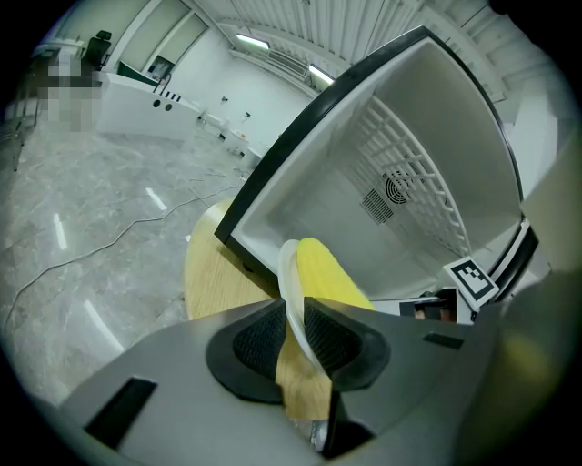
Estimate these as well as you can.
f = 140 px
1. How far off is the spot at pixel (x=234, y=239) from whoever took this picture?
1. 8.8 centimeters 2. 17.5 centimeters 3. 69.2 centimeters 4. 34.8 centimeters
2.
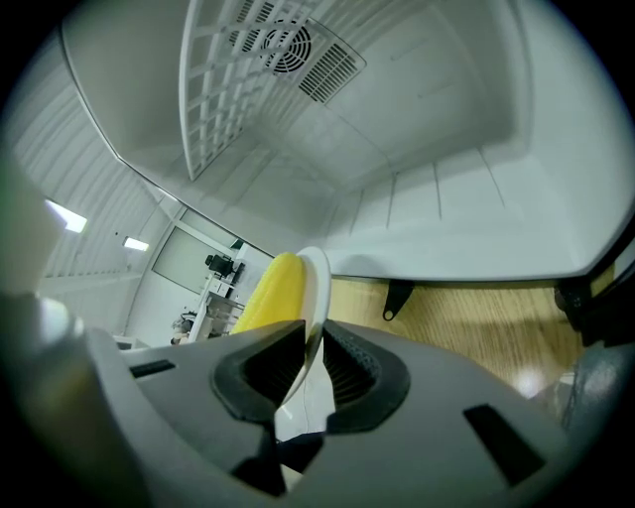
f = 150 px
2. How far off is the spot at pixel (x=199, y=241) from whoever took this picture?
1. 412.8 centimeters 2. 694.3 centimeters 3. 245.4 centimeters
1.
